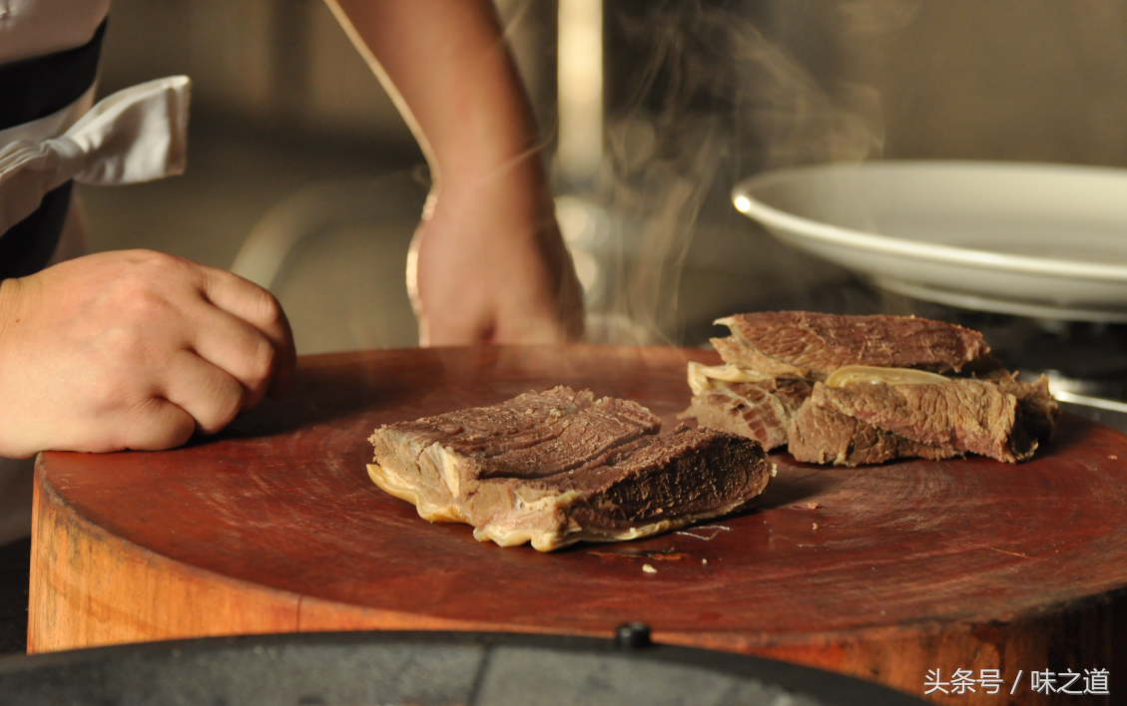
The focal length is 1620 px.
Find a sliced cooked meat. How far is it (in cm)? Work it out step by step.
Position in the image: (565, 469)
Opposite edges: (372, 465), (768, 476)
Size in pixels = sqrt((768 - 372)^2 + (476 - 465)^2) = 396 px
Real size: about 13.5 cm
Distance = focal length * real size / size in pixels = 1620 * 13.5 / 396 = 55.2 cm
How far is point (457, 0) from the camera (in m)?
0.790
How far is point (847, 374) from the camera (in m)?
0.629
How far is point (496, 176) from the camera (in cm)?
81.7
